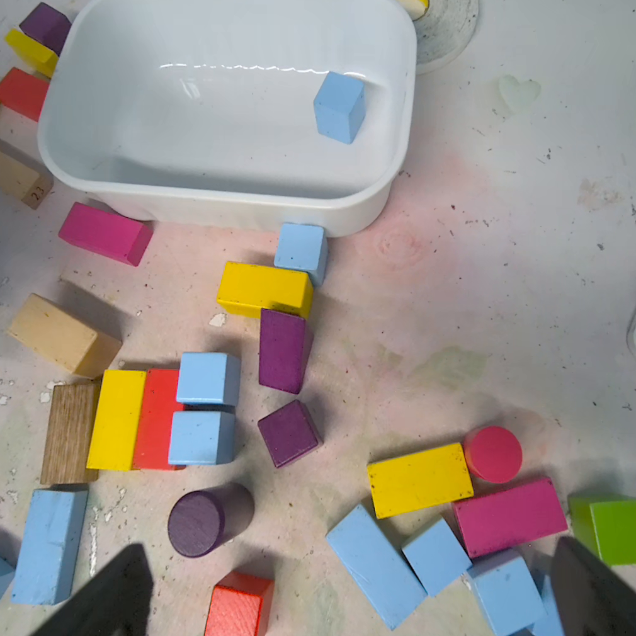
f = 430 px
1. Please work out how wide the blue block seen at <365, 551> is. Give it in inches.
1.1 inches
2. Okay, the blue block seen at <365, 551> versus the cube seen at <340, 95>: which one's closer to the camera?
the blue block
3. how far the cube seen at <340, 95> from the blue block seen at <365, 551>
Give it in inches.
11.3 inches
4. What is the depth value of the yellow block seen at <416, 481> in inches?
10.2 inches
